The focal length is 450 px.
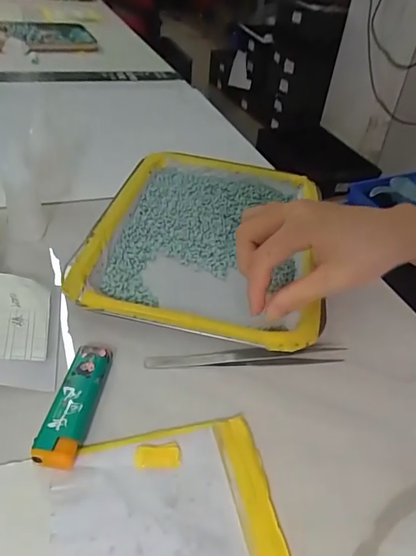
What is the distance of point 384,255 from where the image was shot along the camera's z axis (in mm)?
291

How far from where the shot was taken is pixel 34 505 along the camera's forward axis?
21.6 centimetres

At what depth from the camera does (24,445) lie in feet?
0.80

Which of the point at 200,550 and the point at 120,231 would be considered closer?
the point at 200,550

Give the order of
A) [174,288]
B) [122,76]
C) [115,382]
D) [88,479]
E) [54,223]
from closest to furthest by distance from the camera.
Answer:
[88,479] < [115,382] < [174,288] < [54,223] < [122,76]

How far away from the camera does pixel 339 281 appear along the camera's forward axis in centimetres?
29.1

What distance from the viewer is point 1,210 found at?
1.334ft

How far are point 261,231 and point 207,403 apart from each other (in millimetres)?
118

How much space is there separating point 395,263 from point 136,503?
0.21 metres

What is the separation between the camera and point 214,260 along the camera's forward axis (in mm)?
382

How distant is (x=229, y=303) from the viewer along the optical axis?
1.144ft

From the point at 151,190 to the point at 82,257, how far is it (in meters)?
0.14

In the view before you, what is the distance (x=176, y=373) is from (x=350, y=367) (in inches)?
4.71

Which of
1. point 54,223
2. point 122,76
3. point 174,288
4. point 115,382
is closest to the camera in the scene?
point 115,382

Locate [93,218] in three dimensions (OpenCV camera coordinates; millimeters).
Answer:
(-111, -57, 431)

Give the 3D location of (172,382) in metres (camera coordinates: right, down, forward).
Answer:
(-0.023, 0.067, 0.286)

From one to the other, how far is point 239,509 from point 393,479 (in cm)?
9.0

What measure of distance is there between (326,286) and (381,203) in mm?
1871

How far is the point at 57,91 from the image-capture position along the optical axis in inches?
28.94

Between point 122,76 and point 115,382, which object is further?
point 122,76

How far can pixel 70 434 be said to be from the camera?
0.24 metres

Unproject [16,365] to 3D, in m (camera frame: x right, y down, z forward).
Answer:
(-0.115, 0.052, 0.268)

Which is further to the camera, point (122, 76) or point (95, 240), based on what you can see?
point (122, 76)
